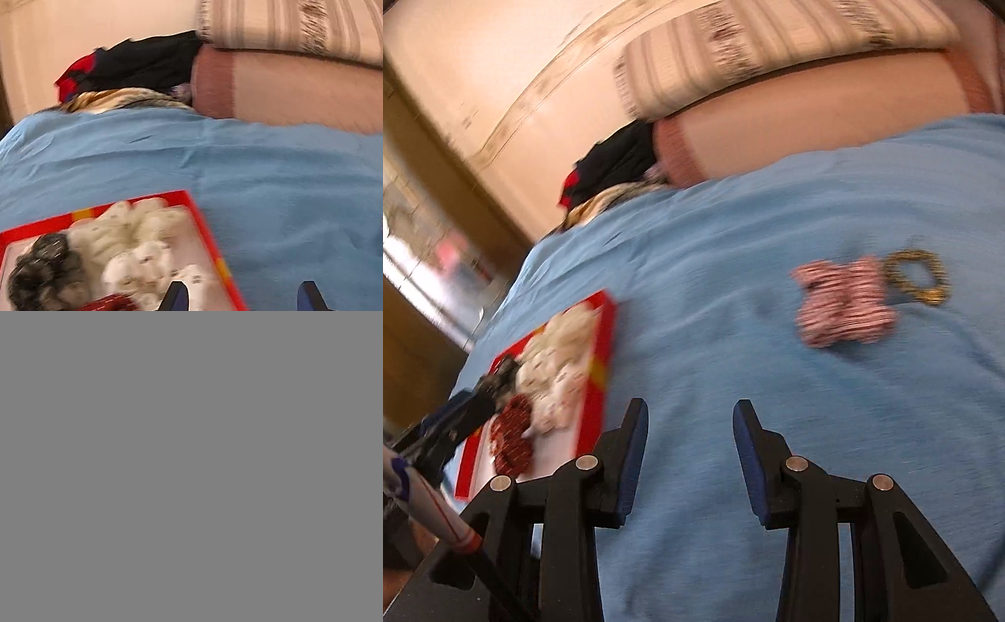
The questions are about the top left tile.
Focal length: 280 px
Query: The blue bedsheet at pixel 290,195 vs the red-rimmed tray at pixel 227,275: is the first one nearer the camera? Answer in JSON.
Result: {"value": false}
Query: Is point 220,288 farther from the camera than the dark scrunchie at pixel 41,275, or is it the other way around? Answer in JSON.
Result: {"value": "point 220,288"}
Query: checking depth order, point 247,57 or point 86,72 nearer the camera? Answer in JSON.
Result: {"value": "point 247,57"}
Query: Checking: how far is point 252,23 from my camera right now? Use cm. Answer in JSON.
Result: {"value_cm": 57.5}
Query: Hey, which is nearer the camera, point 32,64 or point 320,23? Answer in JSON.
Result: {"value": "point 320,23"}
